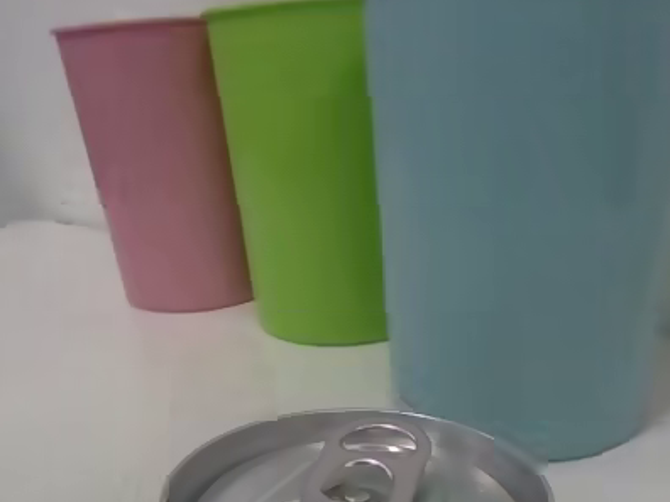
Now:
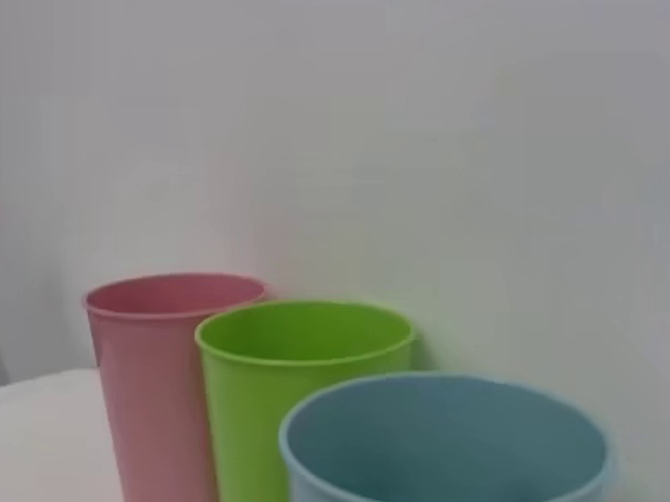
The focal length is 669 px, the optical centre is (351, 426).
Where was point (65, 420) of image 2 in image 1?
[26, 257]
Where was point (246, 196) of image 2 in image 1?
out of view
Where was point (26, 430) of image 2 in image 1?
out of view
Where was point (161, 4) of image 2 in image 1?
out of view
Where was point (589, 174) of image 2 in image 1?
out of view
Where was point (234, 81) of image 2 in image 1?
out of view
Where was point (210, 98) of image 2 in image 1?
out of view
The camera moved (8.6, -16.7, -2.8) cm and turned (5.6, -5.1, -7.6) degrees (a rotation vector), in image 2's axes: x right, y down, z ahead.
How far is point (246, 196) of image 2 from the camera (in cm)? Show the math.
In image 1: out of view, so can't triangulate
Depth ~ 63.3 cm
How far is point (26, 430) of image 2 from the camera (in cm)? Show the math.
In image 1: out of view, so can't triangulate
Depth ~ 86.9 cm
